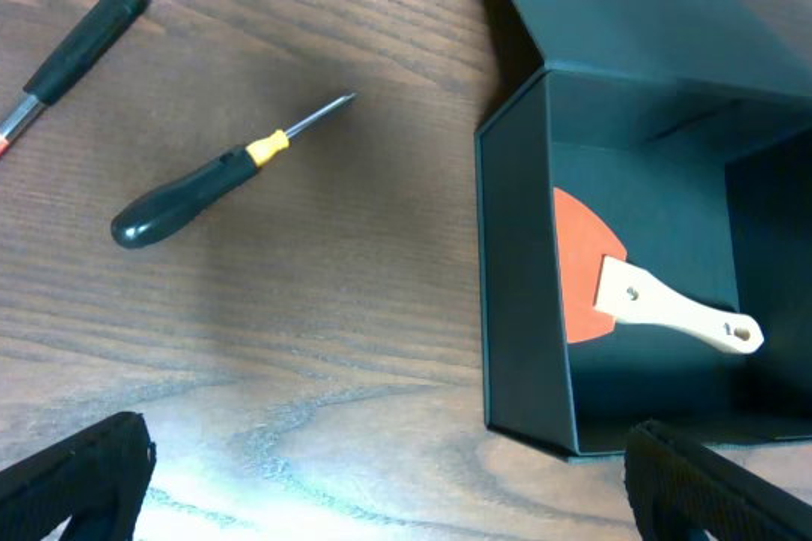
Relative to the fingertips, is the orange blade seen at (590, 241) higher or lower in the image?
The orange blade seen at (590, 241) is higher in the image.

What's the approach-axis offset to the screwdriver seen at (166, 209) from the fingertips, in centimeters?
Estimated 15.7 cm.

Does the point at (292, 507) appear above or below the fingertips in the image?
In the image, the point at (292, 507) is below the fingertips.

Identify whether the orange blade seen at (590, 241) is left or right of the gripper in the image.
Hmm, right.

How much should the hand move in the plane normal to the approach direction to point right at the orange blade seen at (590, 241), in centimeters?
Go 12.4 cm right and 4.4 cm down.

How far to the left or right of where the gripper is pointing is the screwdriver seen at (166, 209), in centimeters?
Roughly 11.0 cm left.

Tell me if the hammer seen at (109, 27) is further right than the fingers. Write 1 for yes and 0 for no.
0

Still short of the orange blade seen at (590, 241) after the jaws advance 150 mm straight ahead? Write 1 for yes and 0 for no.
1

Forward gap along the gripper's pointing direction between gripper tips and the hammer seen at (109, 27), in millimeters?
Something like 213 mm.

